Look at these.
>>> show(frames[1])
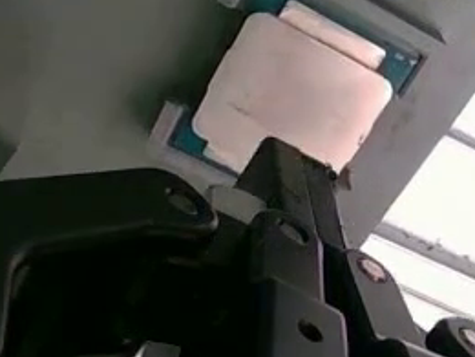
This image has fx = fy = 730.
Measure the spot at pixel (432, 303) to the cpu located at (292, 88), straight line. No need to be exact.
10 centimetres.
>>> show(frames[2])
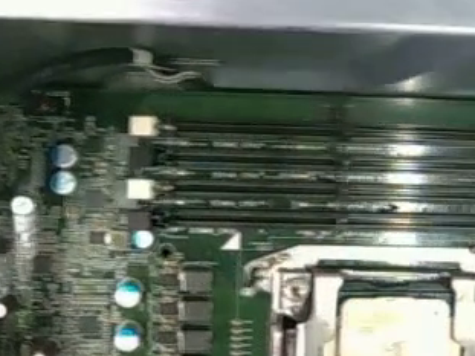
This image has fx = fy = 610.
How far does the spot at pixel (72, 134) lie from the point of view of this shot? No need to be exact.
21 centimetres.
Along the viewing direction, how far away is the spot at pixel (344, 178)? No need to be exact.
22 centimetres.
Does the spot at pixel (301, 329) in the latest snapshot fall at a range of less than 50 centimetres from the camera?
Yes.
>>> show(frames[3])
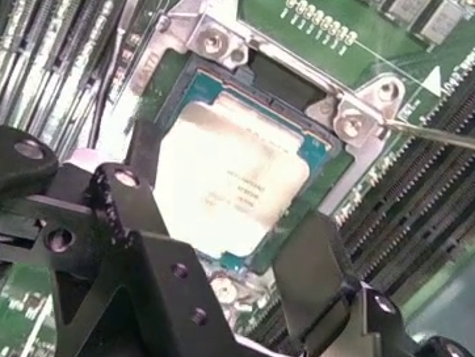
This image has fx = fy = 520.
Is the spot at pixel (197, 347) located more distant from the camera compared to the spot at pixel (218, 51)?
No.
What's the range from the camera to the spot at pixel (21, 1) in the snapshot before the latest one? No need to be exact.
6 centimetres.
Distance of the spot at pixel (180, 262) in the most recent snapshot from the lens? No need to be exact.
9 centimetres.
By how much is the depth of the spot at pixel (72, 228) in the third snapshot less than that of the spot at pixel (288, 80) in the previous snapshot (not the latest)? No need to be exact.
10 centimetres.
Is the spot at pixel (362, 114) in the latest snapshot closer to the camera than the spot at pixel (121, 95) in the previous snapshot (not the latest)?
Yes.
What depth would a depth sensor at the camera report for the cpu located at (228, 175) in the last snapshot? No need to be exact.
16 centimetres.
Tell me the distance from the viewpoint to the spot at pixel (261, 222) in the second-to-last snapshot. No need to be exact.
22 centimetres.
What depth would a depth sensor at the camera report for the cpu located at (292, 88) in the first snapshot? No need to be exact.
19 centimetres.
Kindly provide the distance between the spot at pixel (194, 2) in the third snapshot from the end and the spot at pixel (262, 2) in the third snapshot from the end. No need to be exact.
2 centimetres.
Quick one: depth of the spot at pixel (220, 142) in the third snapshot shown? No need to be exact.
15 centimetres.
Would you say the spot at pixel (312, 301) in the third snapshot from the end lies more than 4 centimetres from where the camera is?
Yes.
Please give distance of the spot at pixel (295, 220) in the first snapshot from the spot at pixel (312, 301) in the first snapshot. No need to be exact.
3 centimetres.
